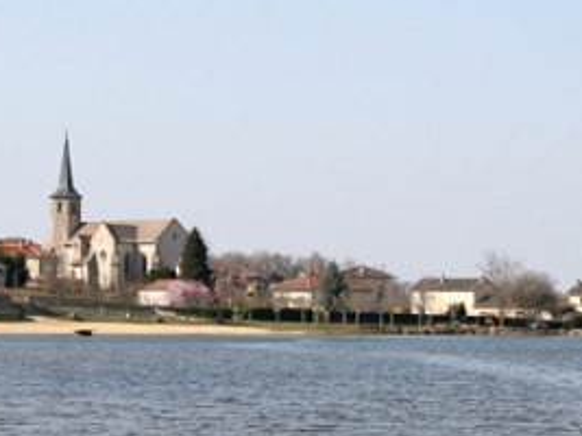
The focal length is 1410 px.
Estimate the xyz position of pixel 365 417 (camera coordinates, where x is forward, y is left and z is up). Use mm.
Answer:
(38897, -2062, -5550)

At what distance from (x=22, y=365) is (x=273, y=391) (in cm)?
2007

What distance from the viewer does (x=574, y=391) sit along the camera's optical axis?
5438 cm

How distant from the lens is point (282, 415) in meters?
39.2

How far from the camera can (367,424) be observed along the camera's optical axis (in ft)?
120

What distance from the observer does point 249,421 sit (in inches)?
1439

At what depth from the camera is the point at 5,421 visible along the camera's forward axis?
113 feet

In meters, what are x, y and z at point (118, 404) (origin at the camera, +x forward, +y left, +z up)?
(42.38, 5.20, -5.64)

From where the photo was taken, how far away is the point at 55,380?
5442 centimetres

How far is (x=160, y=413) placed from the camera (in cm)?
3905

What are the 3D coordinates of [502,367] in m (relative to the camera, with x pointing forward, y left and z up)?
(77.17, -11.67, -8.24)

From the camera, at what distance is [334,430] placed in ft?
112

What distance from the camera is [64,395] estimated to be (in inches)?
1789
